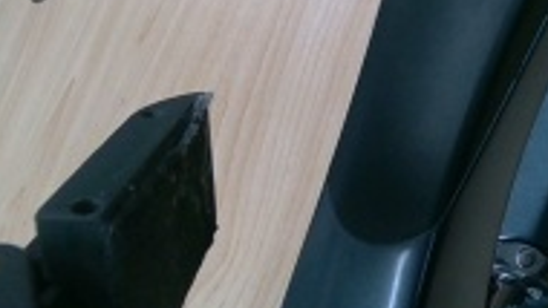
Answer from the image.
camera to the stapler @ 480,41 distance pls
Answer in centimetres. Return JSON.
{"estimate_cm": 10.4}
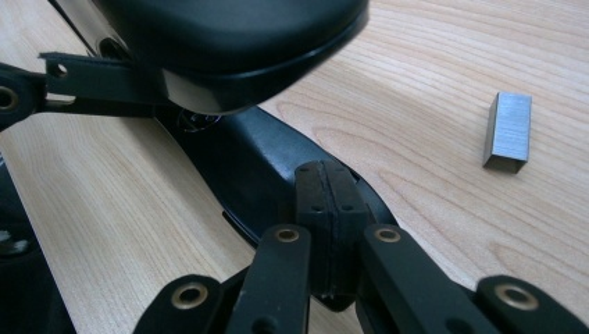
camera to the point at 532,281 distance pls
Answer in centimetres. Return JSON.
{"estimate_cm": 10.1}
